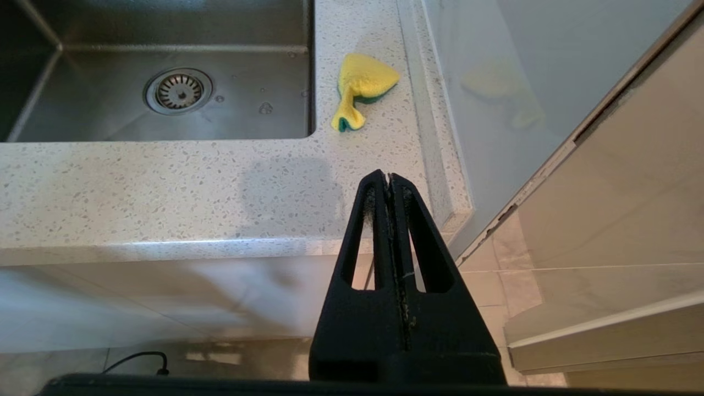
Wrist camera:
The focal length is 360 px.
[INFO] the drain strainer at column 179, row 89 camera range: 25 inches
[INFO] the sponge at column 370, row 77 camera range: 14 inches
[INFO] the drain strainer at column 179, row 89 est. width: 5 inches
